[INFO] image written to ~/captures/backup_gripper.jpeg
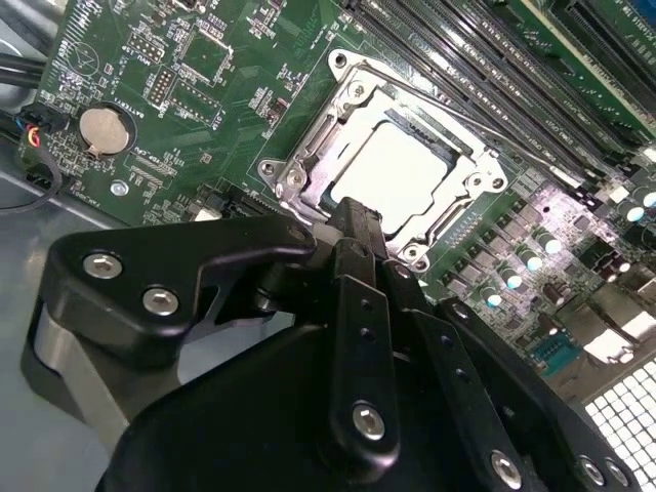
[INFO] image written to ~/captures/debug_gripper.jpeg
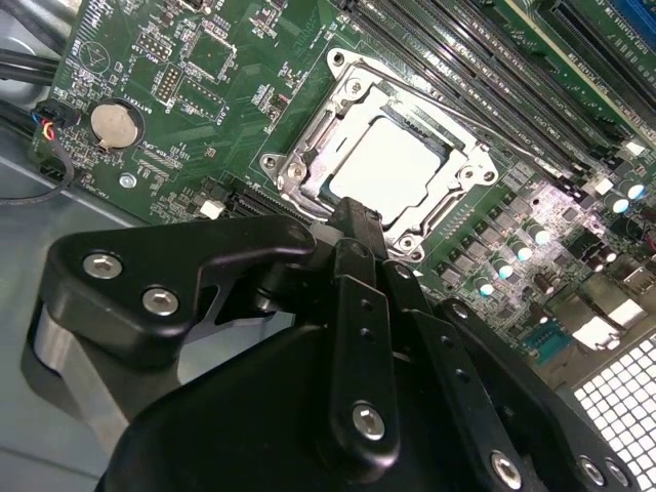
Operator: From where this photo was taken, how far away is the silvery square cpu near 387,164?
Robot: roughly 19.3 cm
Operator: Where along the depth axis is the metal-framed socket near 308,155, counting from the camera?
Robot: roughly 19.1 cm
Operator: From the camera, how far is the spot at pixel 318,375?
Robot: roughly 7.4 cm
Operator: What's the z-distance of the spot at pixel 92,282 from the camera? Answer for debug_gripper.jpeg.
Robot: roughly 6.7 cm
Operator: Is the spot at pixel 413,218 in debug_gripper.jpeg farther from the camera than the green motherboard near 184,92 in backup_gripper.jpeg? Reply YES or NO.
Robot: YES
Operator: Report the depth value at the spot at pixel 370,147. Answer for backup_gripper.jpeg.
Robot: roughly 17.8 cm
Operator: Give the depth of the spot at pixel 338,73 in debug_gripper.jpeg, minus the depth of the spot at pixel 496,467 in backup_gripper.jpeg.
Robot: 11.5 cm
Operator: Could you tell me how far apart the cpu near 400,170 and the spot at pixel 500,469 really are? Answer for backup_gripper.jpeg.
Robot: roughly 13.8 cm
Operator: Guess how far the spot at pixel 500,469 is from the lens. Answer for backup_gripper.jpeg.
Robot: roughly 6.4 cm
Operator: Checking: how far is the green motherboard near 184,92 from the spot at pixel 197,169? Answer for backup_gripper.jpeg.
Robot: roughly 3.4 cm
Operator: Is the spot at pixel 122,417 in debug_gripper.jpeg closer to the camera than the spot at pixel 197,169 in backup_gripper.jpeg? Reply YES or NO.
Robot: YES
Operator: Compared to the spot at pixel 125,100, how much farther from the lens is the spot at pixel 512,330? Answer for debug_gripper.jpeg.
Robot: roughly 7.7 cm
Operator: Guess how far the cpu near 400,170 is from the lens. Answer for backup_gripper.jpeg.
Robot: roughly 18.4 cm
